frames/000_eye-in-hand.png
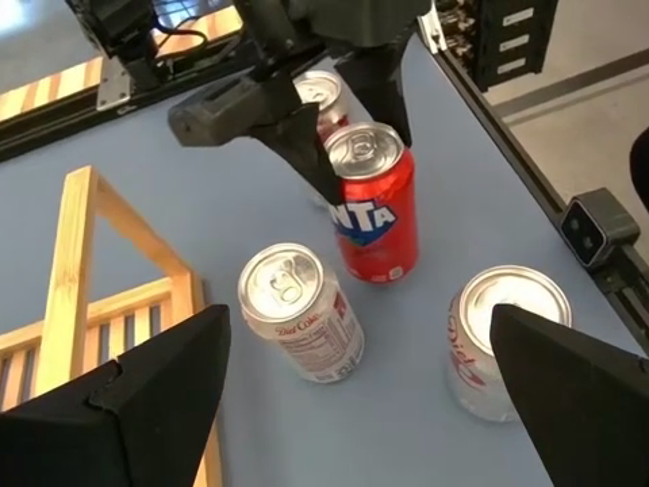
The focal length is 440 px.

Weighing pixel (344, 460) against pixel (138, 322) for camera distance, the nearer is pixel (344, 460).
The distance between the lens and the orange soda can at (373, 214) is 30.2 cm.
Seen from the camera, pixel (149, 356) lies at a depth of 7.5 cm.
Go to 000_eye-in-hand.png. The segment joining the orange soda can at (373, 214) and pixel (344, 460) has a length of 18.5 cm.
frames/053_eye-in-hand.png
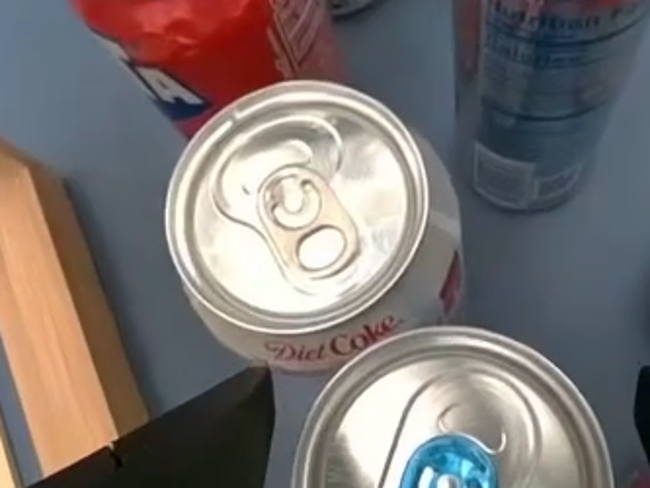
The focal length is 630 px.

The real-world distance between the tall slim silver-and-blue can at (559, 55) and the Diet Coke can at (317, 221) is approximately 7.3 cm.
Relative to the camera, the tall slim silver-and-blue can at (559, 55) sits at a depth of 14.8 cm.
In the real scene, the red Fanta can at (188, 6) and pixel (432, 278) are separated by 9.1 cm, point to point.
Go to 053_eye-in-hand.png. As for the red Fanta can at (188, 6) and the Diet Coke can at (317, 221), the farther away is the red Fanta can.
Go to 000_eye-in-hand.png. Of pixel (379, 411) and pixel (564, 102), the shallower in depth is pixel (379, 411).
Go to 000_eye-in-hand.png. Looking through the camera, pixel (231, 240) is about 48.2 cm away.
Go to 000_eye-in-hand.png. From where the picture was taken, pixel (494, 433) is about 31.7 cm away.
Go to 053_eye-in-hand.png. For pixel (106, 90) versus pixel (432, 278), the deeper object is pixel (106, 90).
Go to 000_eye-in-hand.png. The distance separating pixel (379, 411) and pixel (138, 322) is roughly 24.4 cm.
